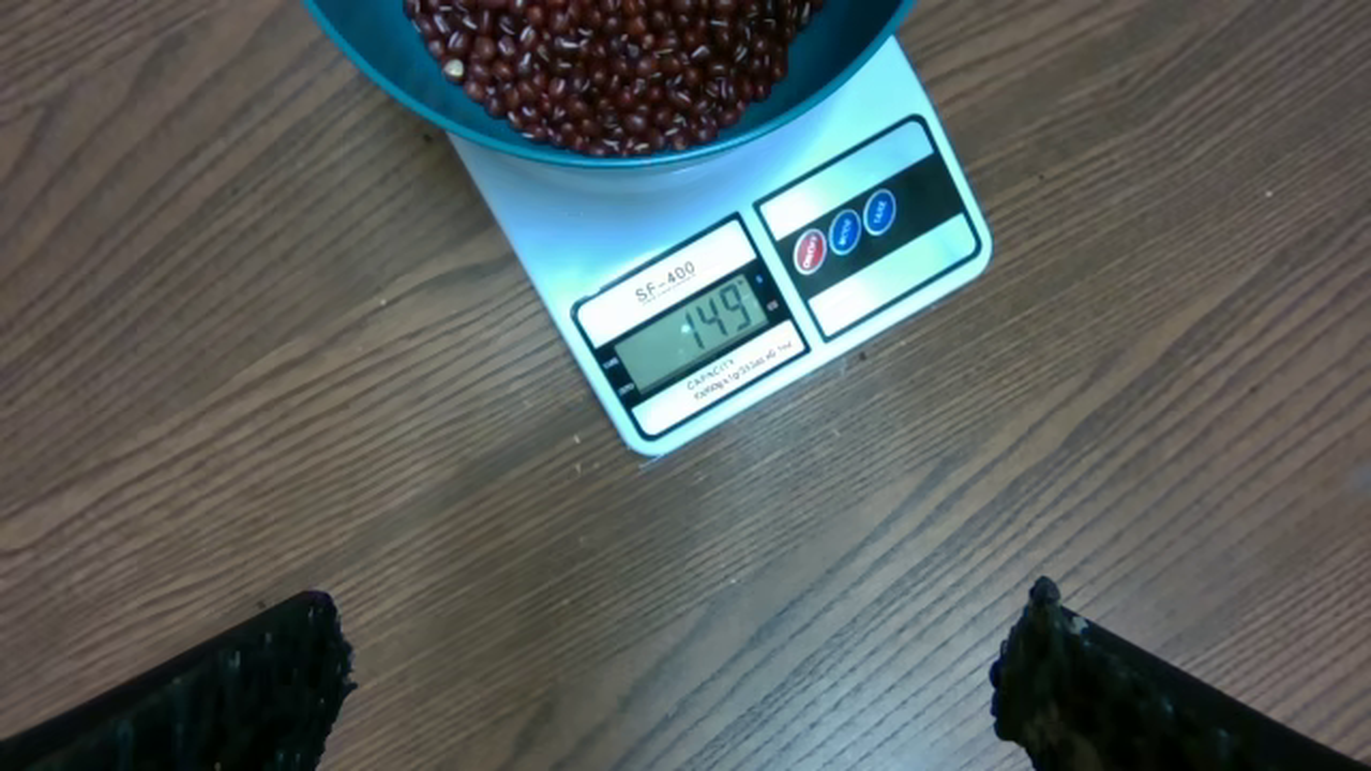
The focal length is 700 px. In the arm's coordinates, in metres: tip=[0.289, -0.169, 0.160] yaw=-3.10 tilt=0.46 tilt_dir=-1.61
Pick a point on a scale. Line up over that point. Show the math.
Scale: at (725, 266)
Going straight down, the gripper lands at: (666, 481)
Error right in the picture ≈ 0.019 m
Error up in the picture ≈ 0.077 m
Picture right, in the arm's axes = (cos(yaw), sin(yaw)) = (cos(-3.10), sin(-3.10)) = (-0.999, -0.042)
Picture up, in the arm's axes = (-sin(yaw), cos(yaw)) = (0.042, -0.999)
Move = error right × picture right + error up × picture up = 0.019 × (-0.999, -0.042) + 0.077 × (0.042, -0.999) = (-0.016, -0.078) m
Target = tip + move = (0.289, -0.169) + (-0.016, -0.078) = (0.273, -0.247) m
Length of the move = √((-0.016)² + (-0.078)²) = 0.080 m
Already lined up (within 0.02 m)? 0.080 ≥ 0.02, so no
